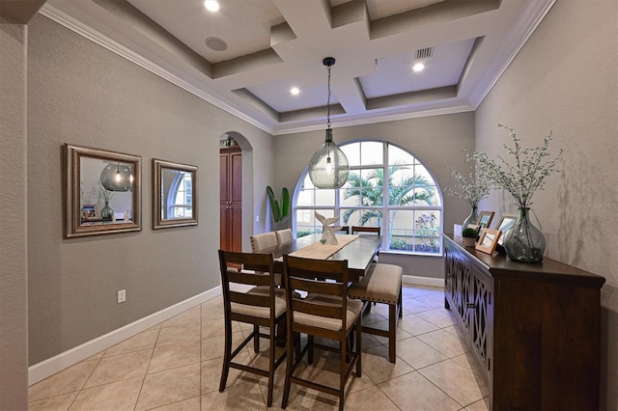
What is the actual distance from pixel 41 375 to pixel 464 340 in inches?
139

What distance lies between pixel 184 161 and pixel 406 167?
139 inches

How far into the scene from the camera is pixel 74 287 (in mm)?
2160

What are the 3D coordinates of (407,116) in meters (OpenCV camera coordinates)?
(1.67, -1.51, 4.31)

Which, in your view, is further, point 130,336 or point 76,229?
point 130,336

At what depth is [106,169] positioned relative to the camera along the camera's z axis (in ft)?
7.77

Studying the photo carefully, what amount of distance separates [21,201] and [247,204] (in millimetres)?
3401

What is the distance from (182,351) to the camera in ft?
7.70

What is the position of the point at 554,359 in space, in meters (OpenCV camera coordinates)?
(1.35, 0.84, 1.40)

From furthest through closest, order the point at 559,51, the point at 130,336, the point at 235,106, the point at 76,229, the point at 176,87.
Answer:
1. the point at 235,106
2. the point at 176,87
3. the point at 130,336
4. the point at 76,229
5. the point at 559,51

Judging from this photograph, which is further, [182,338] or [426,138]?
[426,138]

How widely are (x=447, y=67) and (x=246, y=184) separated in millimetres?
3523

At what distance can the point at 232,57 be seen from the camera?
309 centimetres

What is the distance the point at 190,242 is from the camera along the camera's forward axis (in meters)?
3.34

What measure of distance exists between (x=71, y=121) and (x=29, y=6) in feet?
3.91

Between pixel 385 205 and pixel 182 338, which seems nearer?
pixel 182 338

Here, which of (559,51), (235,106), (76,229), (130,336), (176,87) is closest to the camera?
(559,51)

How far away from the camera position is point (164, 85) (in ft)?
9.67

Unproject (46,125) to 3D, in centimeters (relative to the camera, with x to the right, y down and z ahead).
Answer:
(-204, -62, 198)

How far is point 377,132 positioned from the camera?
179 inches

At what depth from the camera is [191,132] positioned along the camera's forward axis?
3.31 metres

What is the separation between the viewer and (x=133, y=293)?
2.62 metres

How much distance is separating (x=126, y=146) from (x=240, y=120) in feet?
6.66
